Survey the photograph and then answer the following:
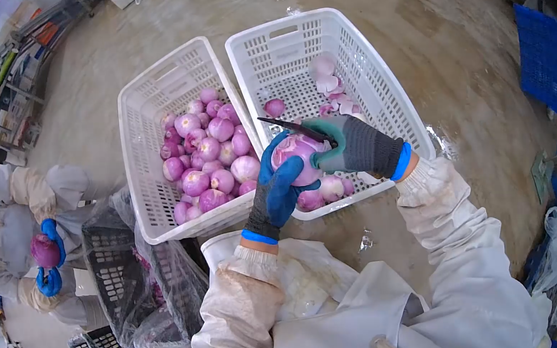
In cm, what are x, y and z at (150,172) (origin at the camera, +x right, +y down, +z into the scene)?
(-45.6, -1.2, 69.6)

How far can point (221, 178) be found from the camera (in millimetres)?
704

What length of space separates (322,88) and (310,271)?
2.408ft

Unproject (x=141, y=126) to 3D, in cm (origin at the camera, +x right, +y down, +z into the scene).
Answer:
(-54.4, -20.1, 75.1)

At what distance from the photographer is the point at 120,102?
0.65 meters

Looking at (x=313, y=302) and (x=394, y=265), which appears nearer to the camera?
(x=313, y=302)

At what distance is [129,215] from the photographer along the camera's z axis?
0.59 metres

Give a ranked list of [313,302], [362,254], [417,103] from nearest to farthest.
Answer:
[313,302] < [362,254] < [417,103]

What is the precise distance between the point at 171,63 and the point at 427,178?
33.75 inches

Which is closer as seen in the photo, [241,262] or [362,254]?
[241,262]

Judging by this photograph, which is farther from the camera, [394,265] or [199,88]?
[199,88]

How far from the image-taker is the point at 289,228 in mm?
782

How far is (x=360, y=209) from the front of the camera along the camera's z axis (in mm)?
782

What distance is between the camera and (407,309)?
22.2 cm

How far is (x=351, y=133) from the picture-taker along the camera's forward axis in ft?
0.89

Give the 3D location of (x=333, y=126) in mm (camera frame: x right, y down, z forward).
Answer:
(73, -64, 282)

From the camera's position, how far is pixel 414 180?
24.5cm

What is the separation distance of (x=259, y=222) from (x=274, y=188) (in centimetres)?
6.2

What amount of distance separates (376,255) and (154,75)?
1.13 meters

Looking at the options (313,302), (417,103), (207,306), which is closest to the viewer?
(207,306)

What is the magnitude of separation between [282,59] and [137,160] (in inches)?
26.16

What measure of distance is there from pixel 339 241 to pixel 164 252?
60.4 cm

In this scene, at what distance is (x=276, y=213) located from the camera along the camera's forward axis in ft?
1.04
